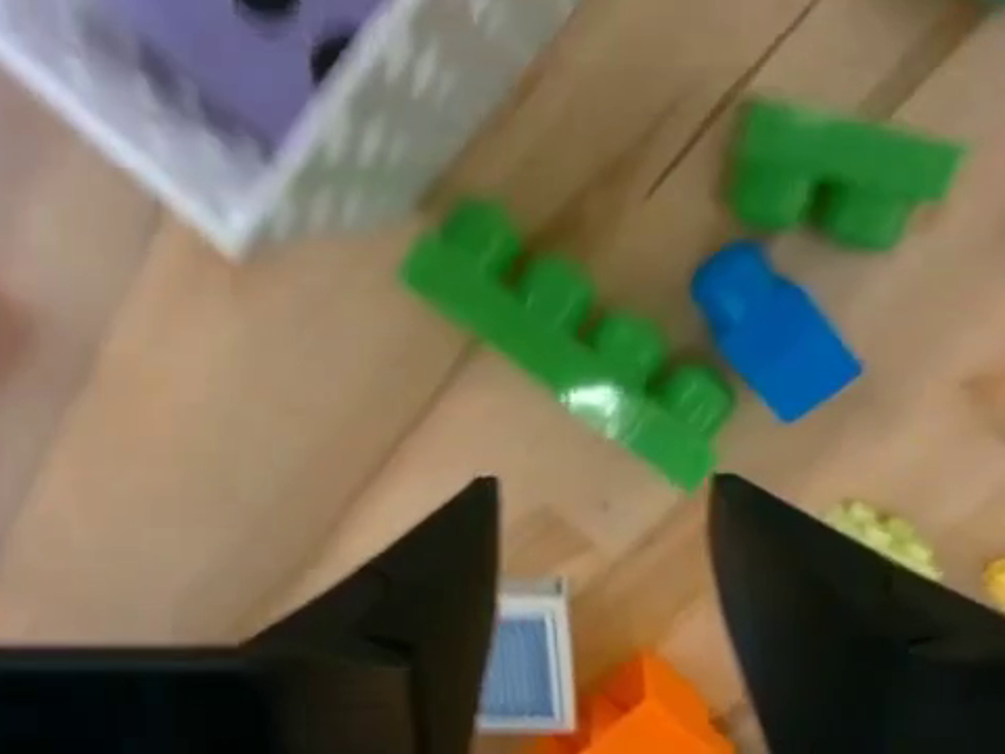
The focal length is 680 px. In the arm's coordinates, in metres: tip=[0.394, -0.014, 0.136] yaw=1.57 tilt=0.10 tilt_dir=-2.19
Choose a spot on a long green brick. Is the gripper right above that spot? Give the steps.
Long green brick: pixel (566, 346)
Where the gripper would land: (608, 333)
Offset right in the picture ≈ -0.014 m
Offset up in the picture ≈ -0.003 m
Picture right, in the arm's axes = (cos(yaw), sin(yaw)) = (cos(1.57), sin(1.57)) = (0.001, 1.000)
Picture up, in the arm's axes = (-sin(yaw), cos(yaw)) = (-1.000, 0.001)
Move = offset right × picture right + offset up × picture up = -0.014 × (0.001, 1.000) + (-0.003) × (-1.000, 0.001) = (0.003, -0.014) m
Target = tip + move = (0.394, -0.014) + (0.003, -0.014) = (0.397, -0.028) m
Length of the move = √(0.003² + (-0.014)²) = 0.014 m
Lined up (within 0.02 m)? 0.014 < 0.02, so yes
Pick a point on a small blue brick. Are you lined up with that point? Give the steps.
Small blue brick: pixel (775, 334)
Where the gripper would land: (608, 333)
Offset right in the picture ≈ 0.054 m
Offset up in the picture ≈ 0.003 m
Picture right, in the arm's axes = (cos(yaw), sin(yaw)) = (cos(1.57), sin(1.57)) = (0.001, 1.000)
Picture up, in the arm's axes = (-sin(yaw), cos(yaw)) = (-1.000, 0.001)
Move = offset right × picture right + offset up × picture up = 0.054 × (0.001, 1.000) + 0.003 × (-1.000, 0.001) = (-0.003, 0.054) m
Target = tip + move = (0.394, -0.014) + (-0.003, 0.054) = (0.391, 0.040) m
Length of the move = √((-0.003)² + 0.054²) = 0.054 m
Lined up (within 0.02 m)? 0.054 ≥ 0.02, so no
